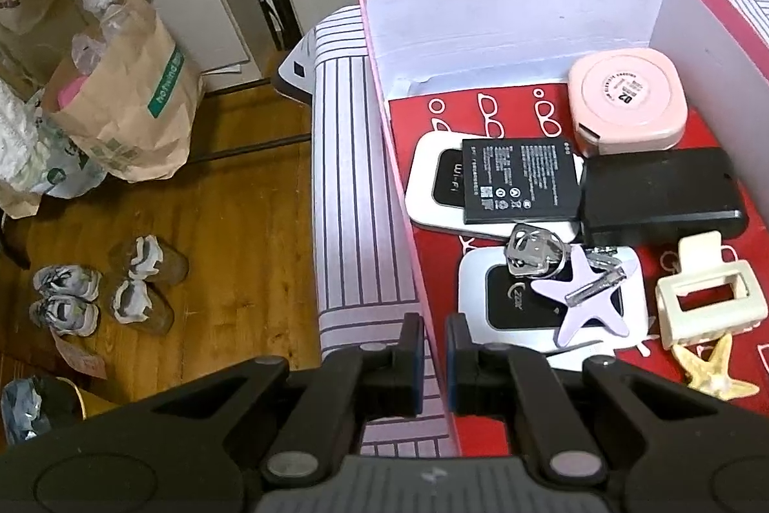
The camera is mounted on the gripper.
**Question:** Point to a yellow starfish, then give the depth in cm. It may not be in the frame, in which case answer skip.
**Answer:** (716, 373), 20.0cm

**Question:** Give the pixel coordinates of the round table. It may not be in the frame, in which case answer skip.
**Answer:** skip

